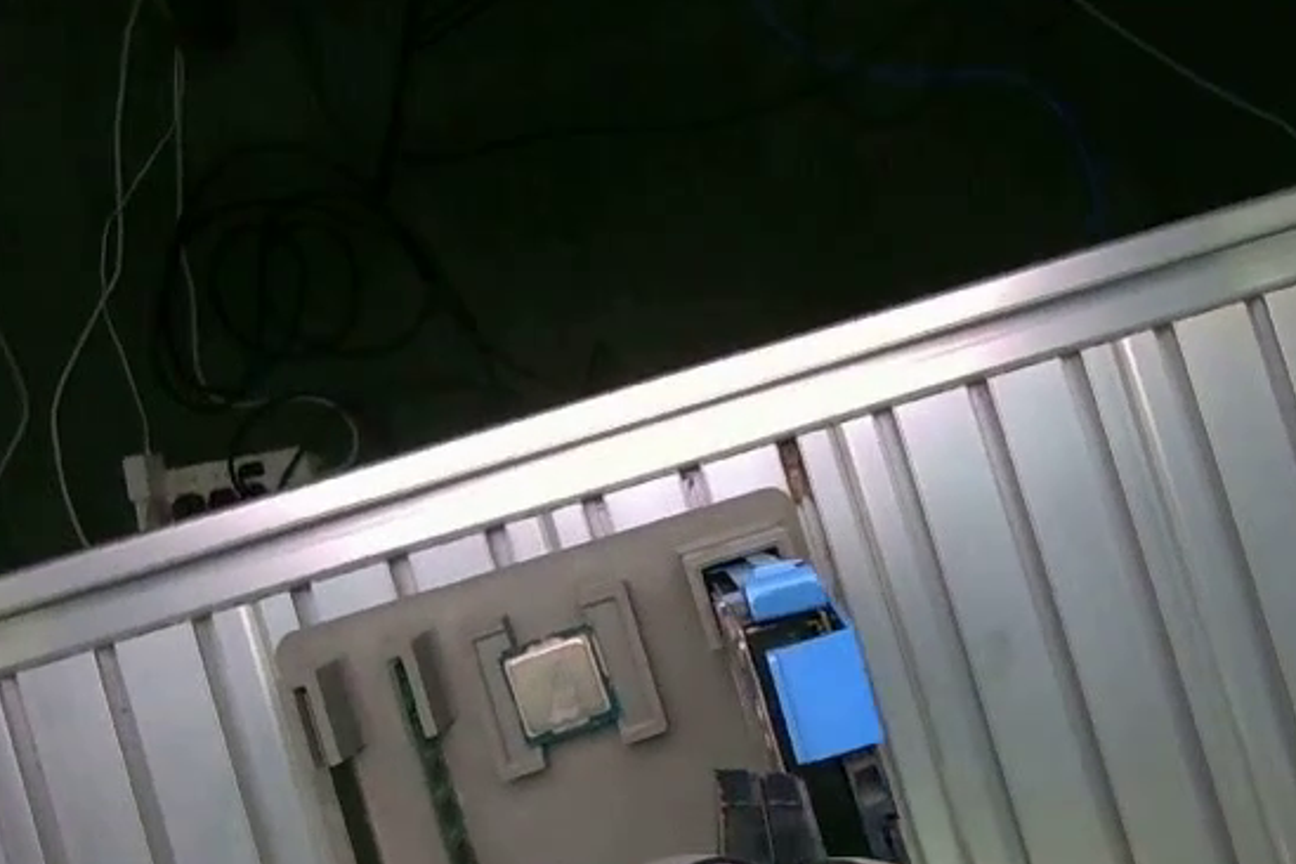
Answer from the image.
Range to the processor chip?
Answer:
34.5 centimeters.
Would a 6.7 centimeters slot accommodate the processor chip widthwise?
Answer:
Yep.
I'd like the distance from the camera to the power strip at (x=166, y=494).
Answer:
117.5 centimeters.
